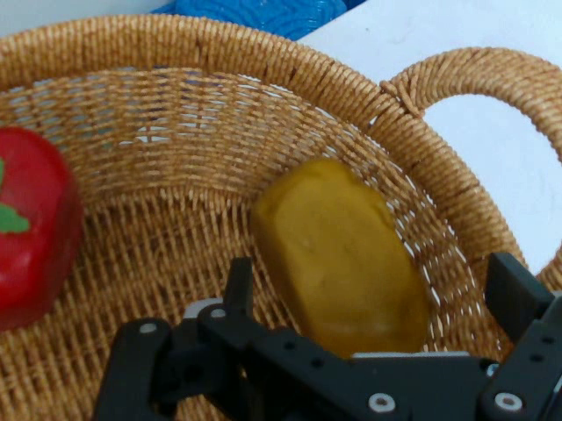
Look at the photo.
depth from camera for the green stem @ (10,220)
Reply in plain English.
The camera sees the green stem @ (10,220) at a depth of 0.178 m.
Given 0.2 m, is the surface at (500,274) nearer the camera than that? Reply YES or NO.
YES
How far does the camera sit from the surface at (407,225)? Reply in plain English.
The camera sees the surface at (407,225) at a depth of 0.237 m.
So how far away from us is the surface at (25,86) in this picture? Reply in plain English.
Relative to the camera, the surface at (25,86) sits at a depth of 0.214 m.
